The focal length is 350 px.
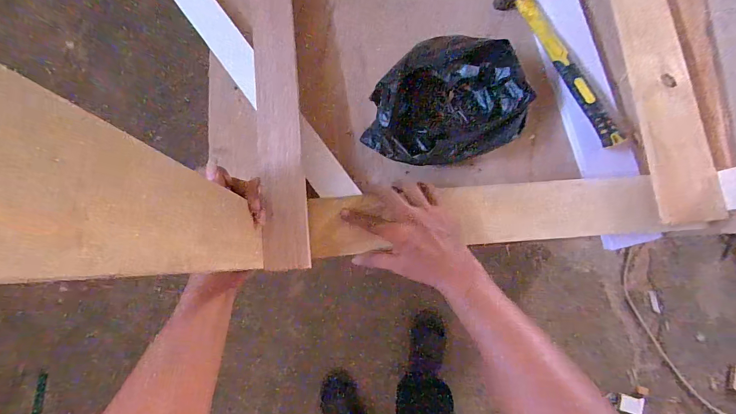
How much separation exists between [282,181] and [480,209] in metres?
0.27

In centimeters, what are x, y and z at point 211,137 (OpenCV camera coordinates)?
(-23.1, -10.3, 52.2)

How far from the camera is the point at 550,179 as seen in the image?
0.50m

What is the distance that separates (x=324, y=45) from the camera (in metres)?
0.54

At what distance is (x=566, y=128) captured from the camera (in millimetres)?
515

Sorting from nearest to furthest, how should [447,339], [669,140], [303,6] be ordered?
1. [447,339]
2. [669,140]
3. [303,6]

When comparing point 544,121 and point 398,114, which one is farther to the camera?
point 544,121

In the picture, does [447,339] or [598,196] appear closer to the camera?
[447,339]

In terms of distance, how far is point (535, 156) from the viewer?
0.51 meters

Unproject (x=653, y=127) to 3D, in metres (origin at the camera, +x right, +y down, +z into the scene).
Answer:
(0.386, -0.108, 0.476)

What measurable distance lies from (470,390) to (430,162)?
0.29 m

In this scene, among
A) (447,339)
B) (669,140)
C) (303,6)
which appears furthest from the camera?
(303,6)

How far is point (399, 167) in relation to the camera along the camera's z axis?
19.67 inches

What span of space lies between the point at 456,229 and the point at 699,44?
459mm

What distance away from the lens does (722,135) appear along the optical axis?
49.6 centimetres

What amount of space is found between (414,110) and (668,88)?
341 millimetres

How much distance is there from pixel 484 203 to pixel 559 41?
258mm

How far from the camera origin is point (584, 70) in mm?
485

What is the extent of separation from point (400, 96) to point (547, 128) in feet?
0.76

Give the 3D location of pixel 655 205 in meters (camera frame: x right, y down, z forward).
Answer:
(0.377, -0.002, 0.462)

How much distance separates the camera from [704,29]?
51.4 cm

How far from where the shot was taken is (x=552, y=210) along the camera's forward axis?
0.49 metres

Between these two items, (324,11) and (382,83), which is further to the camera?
(324,11)
